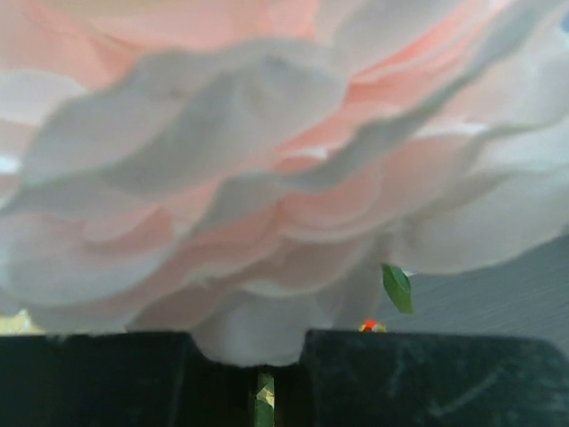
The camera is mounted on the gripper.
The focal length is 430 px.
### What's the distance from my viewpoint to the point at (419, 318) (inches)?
Roughly 28.7 in from the viewpoint.

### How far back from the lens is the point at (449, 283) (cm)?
Close to 78.7 cm.

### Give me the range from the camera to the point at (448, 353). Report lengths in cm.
It's about 3.4 cm away.

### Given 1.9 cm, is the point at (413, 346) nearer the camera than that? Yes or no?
no

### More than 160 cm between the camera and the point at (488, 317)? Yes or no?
no

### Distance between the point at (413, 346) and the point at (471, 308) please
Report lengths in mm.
It comes to 788 mm.

